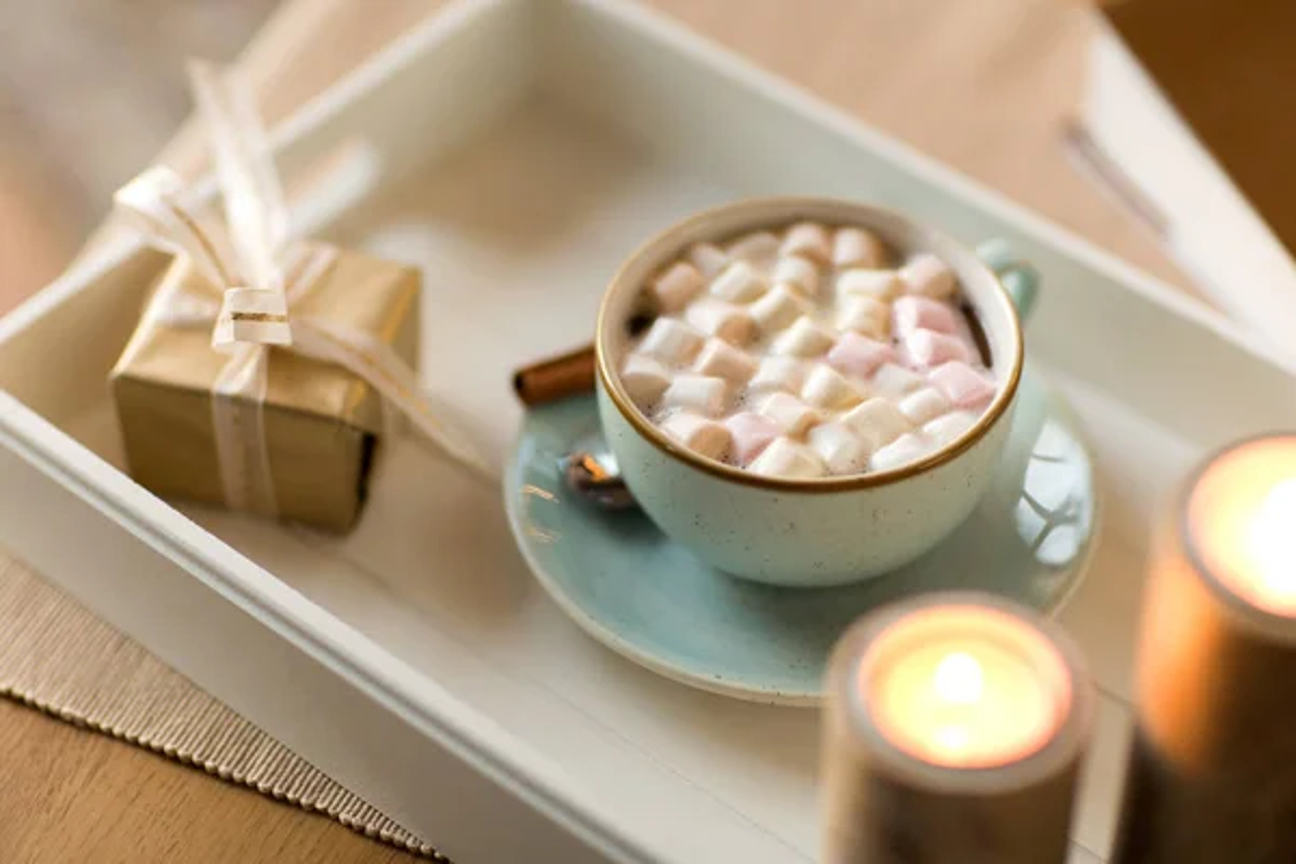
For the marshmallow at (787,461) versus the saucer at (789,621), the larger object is the saucer.
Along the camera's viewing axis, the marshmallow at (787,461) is 67cm out.
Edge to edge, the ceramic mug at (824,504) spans 10cm.
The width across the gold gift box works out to 8cm.
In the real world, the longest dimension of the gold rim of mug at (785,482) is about 10cm.
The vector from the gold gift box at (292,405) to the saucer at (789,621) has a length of 14cm.
